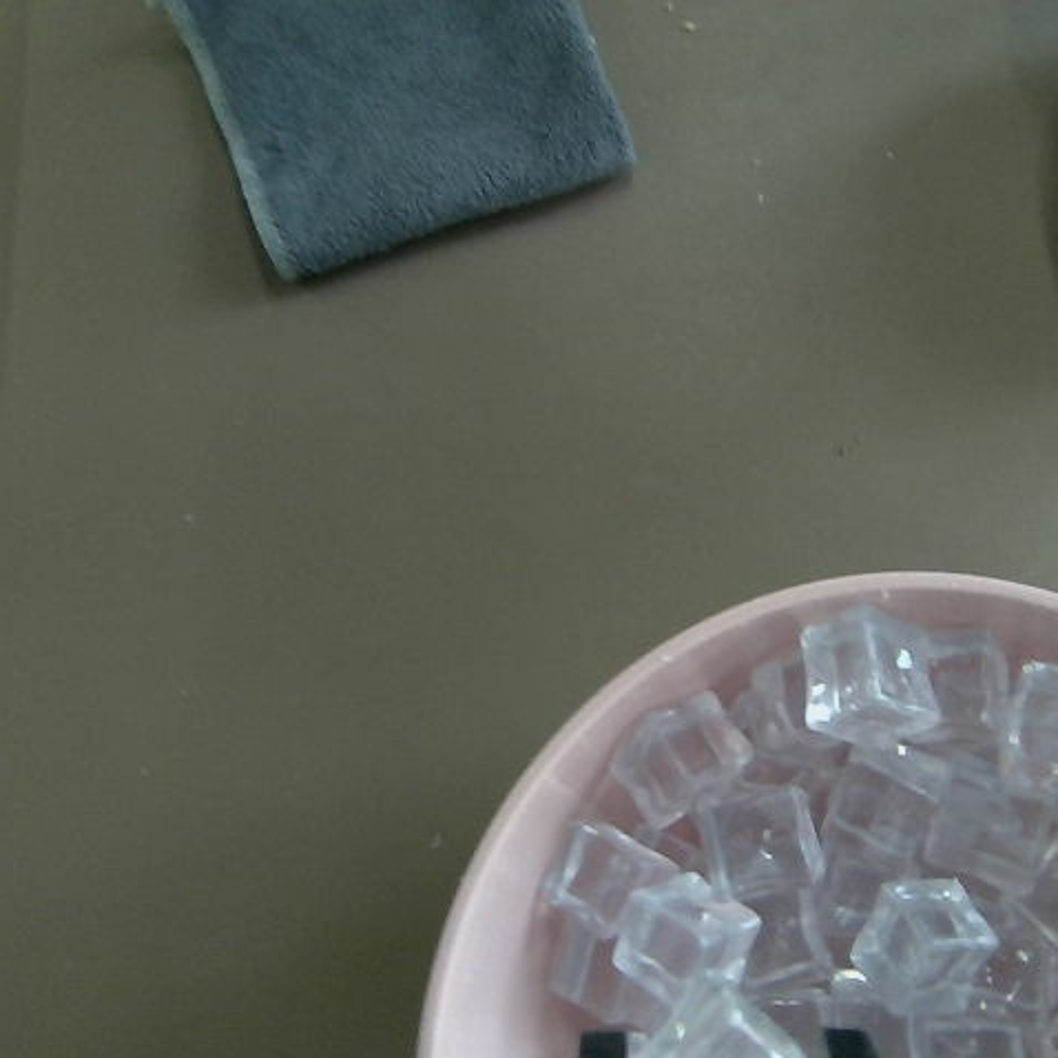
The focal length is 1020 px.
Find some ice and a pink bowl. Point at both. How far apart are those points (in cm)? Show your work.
Ice: at (685, 753), depth ≈ 24.0 cm
Pink bowl: at (492, 1008), depth ≈ 22.7 cm
Gap across the image ≈ 6.9 cm
Depth gap = 24.0 − 22.7 = 1.3 cm
Distance = √(gap across the image² + depth gap²) = √(6.9² + 1.3²) = 7.0 cm
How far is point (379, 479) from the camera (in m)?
0.319
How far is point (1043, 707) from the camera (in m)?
0.227
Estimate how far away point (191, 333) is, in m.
0.330
